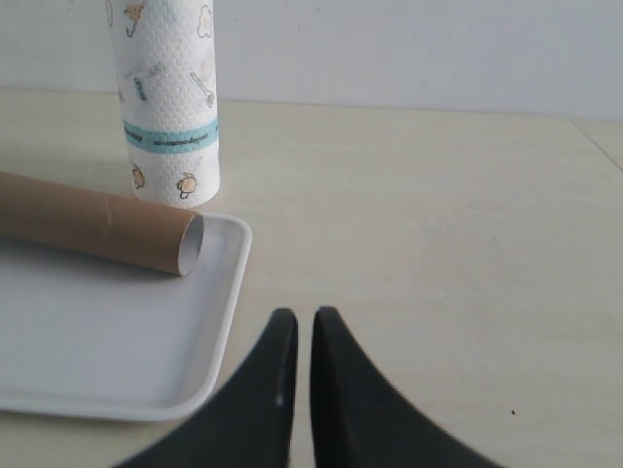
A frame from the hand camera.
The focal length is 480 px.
If the camera had to face away from the brown cardboard tube located at (92, 220), which way would it rotate, right or left? -> Right.
Cropping slivers off the image's lower edge, which object is lost sooner, the printed paper towel roll located at (166, 97) or the brown cardboard tube located at (92, 220)? -> The brown cardboard tube.
